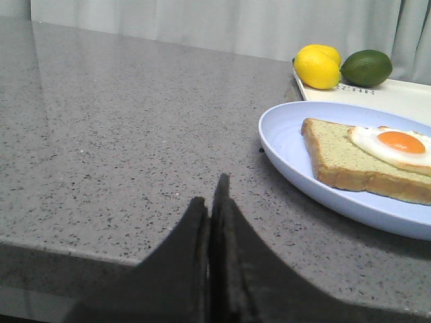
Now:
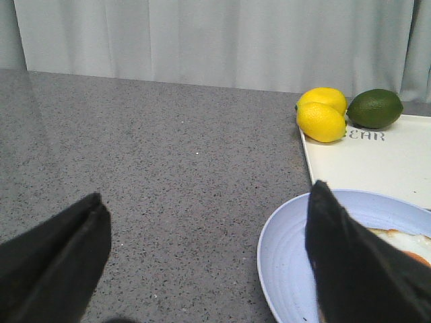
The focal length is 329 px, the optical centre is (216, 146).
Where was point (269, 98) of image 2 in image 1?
[266, 62]
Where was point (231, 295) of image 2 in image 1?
[231, 161]
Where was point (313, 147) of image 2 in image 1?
[308, 91]
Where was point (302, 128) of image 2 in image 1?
[298, 73]
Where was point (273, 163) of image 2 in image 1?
[271, 97]
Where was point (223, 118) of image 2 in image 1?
[223, 68]
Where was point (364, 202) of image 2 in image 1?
[357, 115]
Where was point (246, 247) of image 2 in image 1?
[245, 138]
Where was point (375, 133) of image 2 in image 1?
[366, 90]
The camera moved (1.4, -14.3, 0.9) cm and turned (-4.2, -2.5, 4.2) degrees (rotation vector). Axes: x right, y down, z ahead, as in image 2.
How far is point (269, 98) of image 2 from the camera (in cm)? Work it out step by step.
Match in image 1: (266, 62)
Lens distortion: small
Without the rotation = (266, 62) rotated by (4.2, 2.5, -4.2) degrees = (275, 31)
Disparity in y = 31 - 98 = -67 px
Pixels from centre = 31 - 146 = -115 px
Depth = (focal length * move down - pixels from centre * move ahead) / disparity = (329 * (-14.3) - (-115) * 0.9) / (-67) = (-4704.7 - (-103.5)) / (-67) = -4601.2 / (-67) = 68.7 cm
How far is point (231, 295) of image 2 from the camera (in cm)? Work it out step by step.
Match in image 1: (231, 161)
Lens distortion: small
Without the rotation = (231, 161) rotated by (4.2, 2.5, -4.2) degrees = (246, 135)
Disparity in y = 135 - 295 = -160 px
Pixels from centre = 135 - 146 = -11 px
Depth = (focal length * move down - pixels from centre * move ahead) / disparity = (329 * (-14.3) - (-11) * 0.9) / (-160) = (-4704.7 - (-9.9)) / (-160) = -4694.8 / (-160) = 29.3 cm
